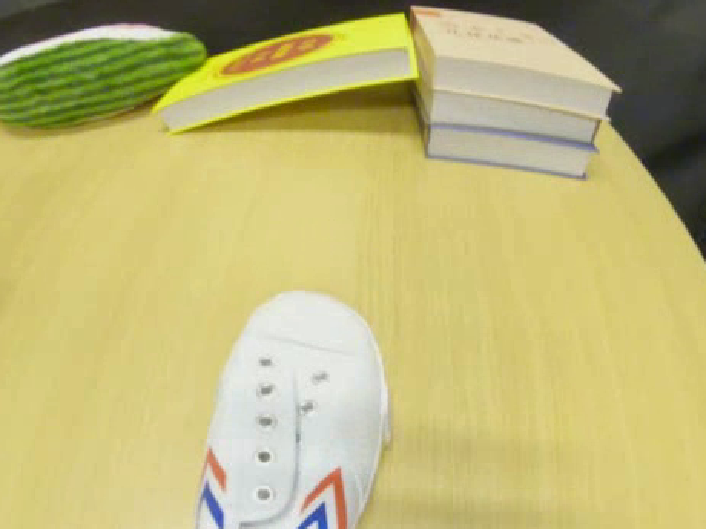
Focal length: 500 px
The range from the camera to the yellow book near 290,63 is 46.8 centimeters.
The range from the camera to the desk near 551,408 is 28.3 centimeters.
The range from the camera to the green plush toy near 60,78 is 48.0 centimeters.
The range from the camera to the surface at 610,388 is 29.6 centimeters.
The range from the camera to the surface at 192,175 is 45.7 centimeters.
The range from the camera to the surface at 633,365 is 31.3 centimeters.
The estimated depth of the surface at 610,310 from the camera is 35.2 centimeters.
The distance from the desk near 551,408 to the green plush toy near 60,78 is 61.2 centimeters.
